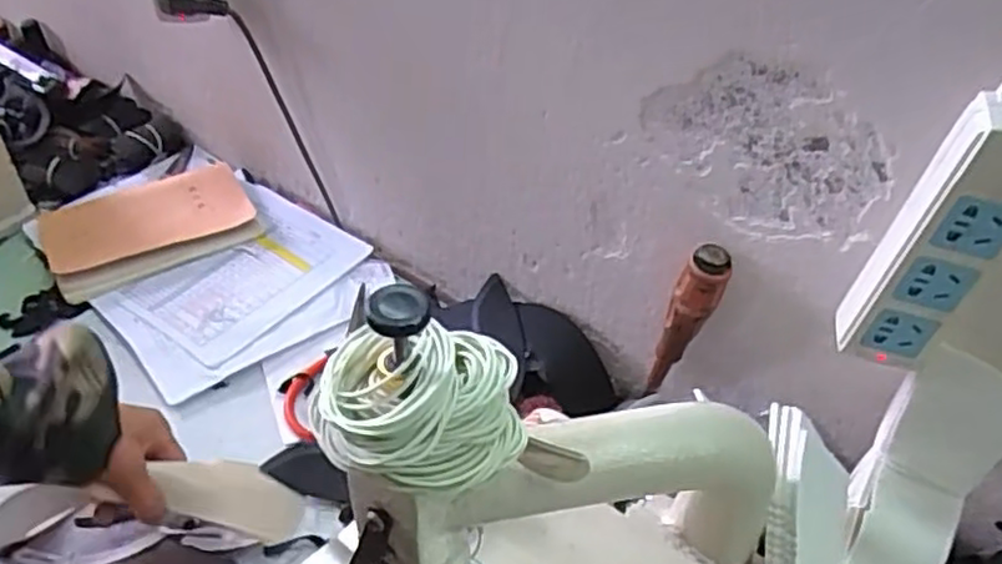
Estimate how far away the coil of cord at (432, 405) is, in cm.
30.8
